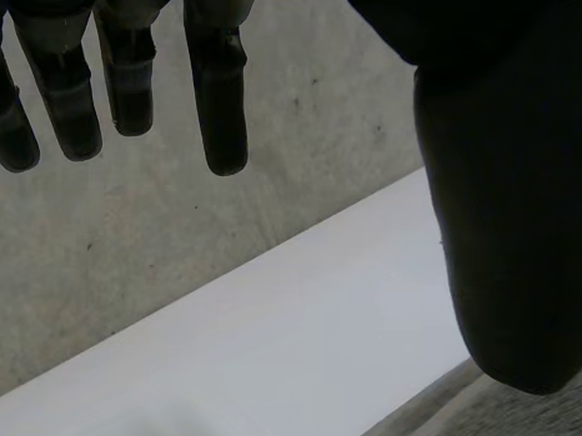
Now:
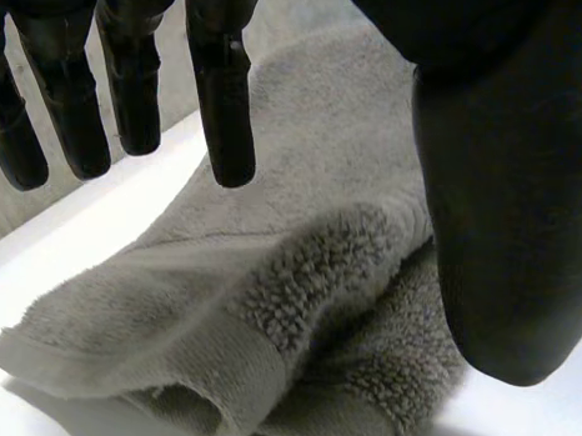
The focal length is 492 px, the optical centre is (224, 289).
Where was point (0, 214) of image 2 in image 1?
[269, 226]
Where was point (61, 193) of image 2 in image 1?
[327, 212]
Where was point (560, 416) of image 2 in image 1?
out of view
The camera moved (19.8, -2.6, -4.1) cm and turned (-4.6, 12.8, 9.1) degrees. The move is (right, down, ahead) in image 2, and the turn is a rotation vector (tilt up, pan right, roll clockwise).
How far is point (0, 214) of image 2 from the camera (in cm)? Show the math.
In image 1: (269, 226)
Lens distortion: small
Corrected for the turn = (269, 226) rotated by (4.6, -12.8, -9.1) degrees = (145, 187)
Shift in x = 145 - 0 = 145 px
Pixels from centre = 145 - 224 = -79 px
Depth = (focal length * move right - pixels from centre * move ahead) / shift = (492 * 19.8 - (-79) * (-4.1)) / 145 = (9741.6 - 323.9) / 145 = 9417.7 / 145 = 64.9 cm
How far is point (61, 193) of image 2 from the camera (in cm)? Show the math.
In image 1: (327, 212)
Lens distortion: small
Corrected for the turn = (327, 212) rotated by (4.6, -12.8, -9.1) degrees = (200, 166)
Shift in x = 200 - 61 = 139 px
Pixels from centre = 200 - 224 = -24 px
Depth = (focal length * move right - pixels from centre * move ahead) / shift = (492 * 19.8 - (-24) * (-4.1)) / 139 = (9741.6 - 98.4) / 139 = 9643.2 / 139 = 69.4 cm
